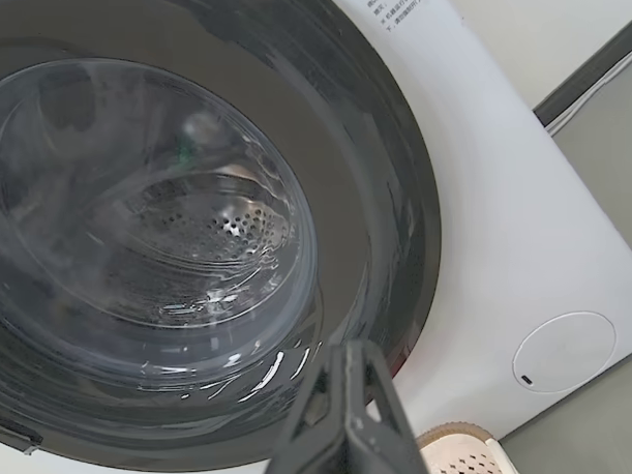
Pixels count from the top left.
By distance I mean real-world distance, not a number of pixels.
distance the point at (90, 194) to the point at (495, 127) = 34 centimeters
the point at (491, 264) depth estimate = 48 centimeters
the point at (125, 12)-the point at (495, 127) closer to camera = the point at (125, 12)
the point at (364, 21) depth (from camera) = 39 centimeters
